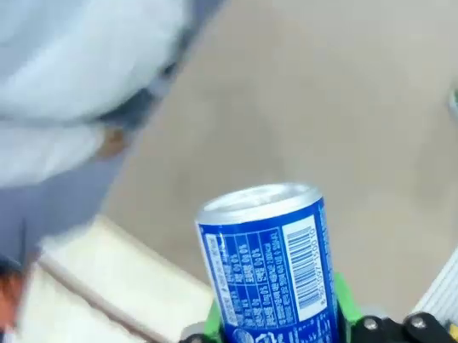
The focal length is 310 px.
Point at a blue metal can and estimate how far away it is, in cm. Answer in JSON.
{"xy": [267, 275], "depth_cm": 10.3}
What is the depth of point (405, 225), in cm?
49.4
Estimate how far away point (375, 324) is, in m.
0.104
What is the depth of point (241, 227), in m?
0.101
